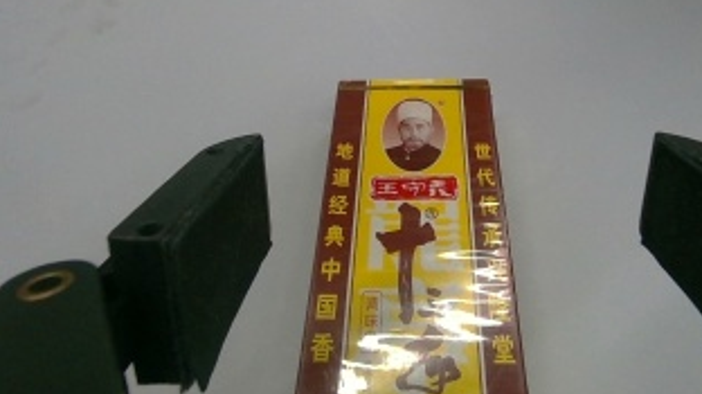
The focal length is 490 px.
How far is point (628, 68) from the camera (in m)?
0.223
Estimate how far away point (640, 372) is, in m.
0.143
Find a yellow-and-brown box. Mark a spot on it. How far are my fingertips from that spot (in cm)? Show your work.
Where the fingertips would meet: pixel (445, 165), depth ≈ 11.4 cm
Yellow-and-brown box: pixel (410, 332), depth ≈ 13.0 cm
Forward = object depth - fingertip depth = 13.0 - 11.4 = 1.6 cm
Right of the fingertips ≈ -0.8 cm
Down from the fingertips ≈ 4.6 cm
Straight-line distance = √(forward² + right² + down²) = √(1.6² + (-0.8)² + 4.6²) = 4.9 cm
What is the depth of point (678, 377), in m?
0.142
